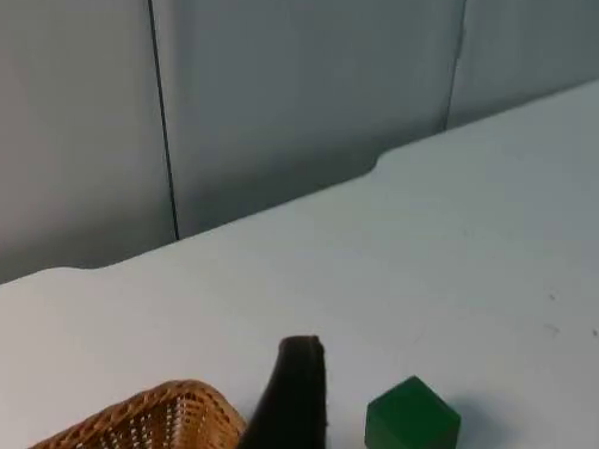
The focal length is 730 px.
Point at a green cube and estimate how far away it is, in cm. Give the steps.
Position in the image: (412, 418)
Opposite edges: (366, 413), (457, 413)
Apparent span = 457 - 366 = 91 px
True span ≈ 6.5 cm
Depth = focal length · true span / apparent span = 730 · 6.5 / 91 = 52.1 cm
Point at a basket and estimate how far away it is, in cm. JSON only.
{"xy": [161, 416], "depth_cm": 53.6}
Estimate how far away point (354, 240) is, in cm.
78.4
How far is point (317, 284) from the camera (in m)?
0.73
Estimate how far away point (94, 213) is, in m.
0.80
